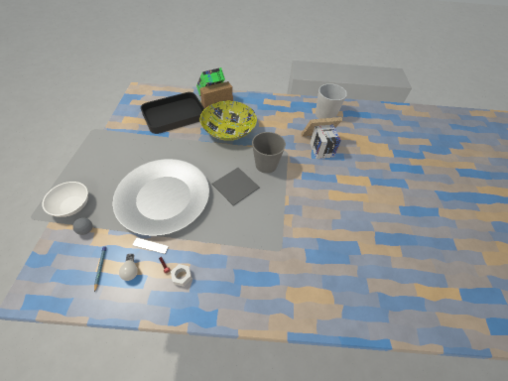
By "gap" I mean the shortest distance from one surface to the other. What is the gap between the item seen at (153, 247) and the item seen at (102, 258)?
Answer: 0.06m
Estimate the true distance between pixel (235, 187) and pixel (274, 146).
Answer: 0.16m
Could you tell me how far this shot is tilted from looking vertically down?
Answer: 36°
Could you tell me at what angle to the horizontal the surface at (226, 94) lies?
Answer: 89°
